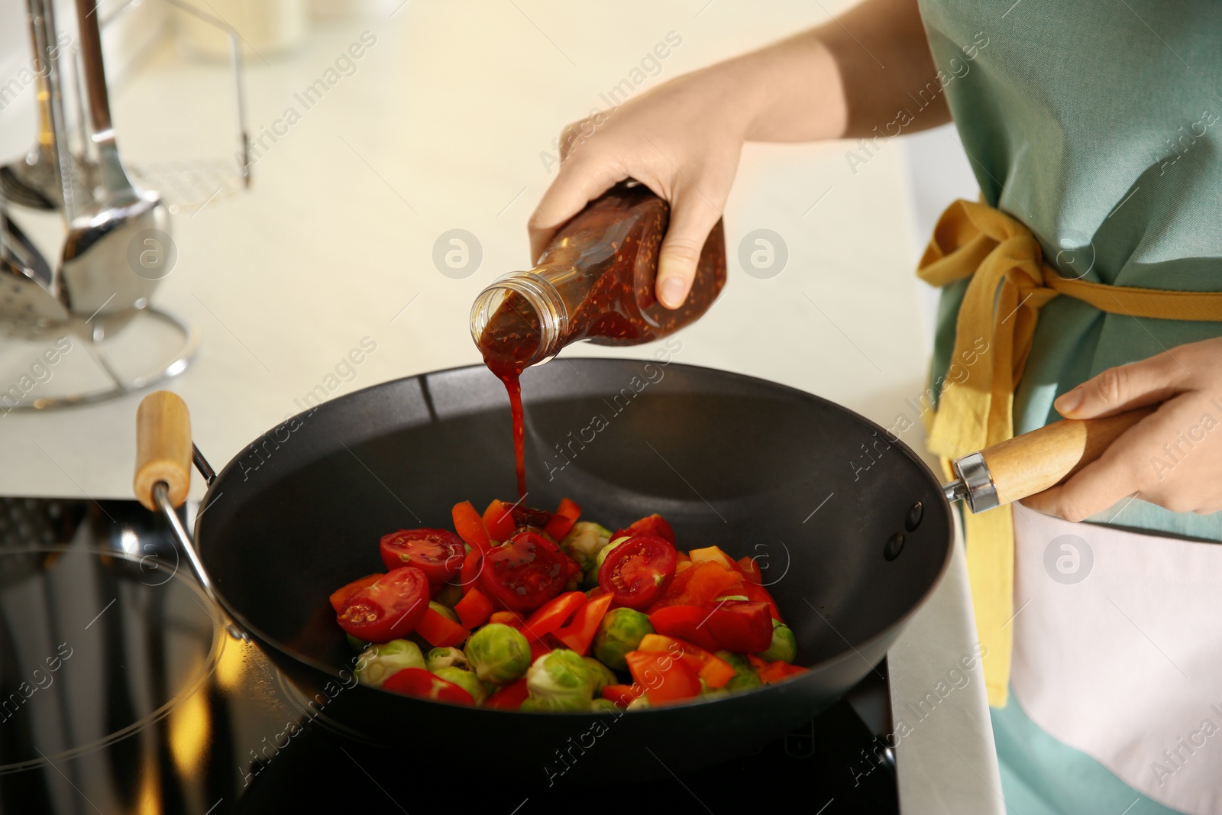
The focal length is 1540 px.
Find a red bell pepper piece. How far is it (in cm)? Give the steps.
Pixel: (692, 658)
Opposite edges: (645, 635), (732, 678)
Span in pixels = √((732 − 645)² + (678 − 635)²) = 97 px
Physical span ≈ 3.7 cm
Depth = focal length × physical span / span in pixels = 1540 × 3.7 / 97 = 58.7 cm
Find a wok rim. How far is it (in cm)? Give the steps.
Pixel: (676, 705)
Opposite edges: (199, 552), (951, 540)
Span in pixels = √((951 − 199)² + (552 − 540)²) = 752 px
Physical span ≈ 26.2 cm
Depth = focal length × physical span / span in pixels = 1540 × 26.2 / 752 = 53.7 cm
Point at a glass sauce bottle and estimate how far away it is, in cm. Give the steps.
Pixel: (590, 291)
Opposite edges: (488, 364), (720, 222)
Span in pixels = √((720 − 488)² + (364 − 222)²) = 272 px
Physical span ≈ 11.8 cm
Depth = focal length × physical span / span in pixels = 1540 × 11.8 / 272 = 66.8 cm
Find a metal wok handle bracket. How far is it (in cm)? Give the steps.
Pixel: (171, 474)
Opposite edges: (150, 393), (232, 635)
Span in pixels = √((232 − 150)² + (635 − 393)²) = 256 px
Physical span ≈ 9.9 cm
Depth = focal length × physical span / span in pixels = 1540 × 9.9 / 256 = 59.6 cm
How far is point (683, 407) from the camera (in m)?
0.711
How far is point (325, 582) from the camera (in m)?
0.656
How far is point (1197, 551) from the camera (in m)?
0.718
